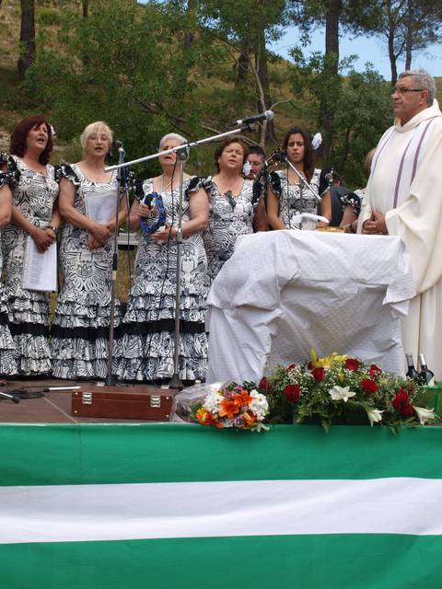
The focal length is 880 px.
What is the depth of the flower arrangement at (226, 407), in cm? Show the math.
Edges: (194, 407), (268, 413)
True size ≈ 34.1 cm
Size in the image = sqrt((268 - 194)^2 + (413 - 407)^2) = 74 px
Distance = focal length * true size / size in the image = 880 * 34.1 / 74 = 405.5 cm
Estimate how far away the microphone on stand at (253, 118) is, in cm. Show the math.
Edges: (235, 122), (274, 114)
True size ≈ 22.8 cm
Size in the image = sqrt((274 - 235)^2 + (122 - 114)^2) = 40 px
Distance = focal length * true size / size in the image = 880 * 22.8 / 40 = 501.6 cm
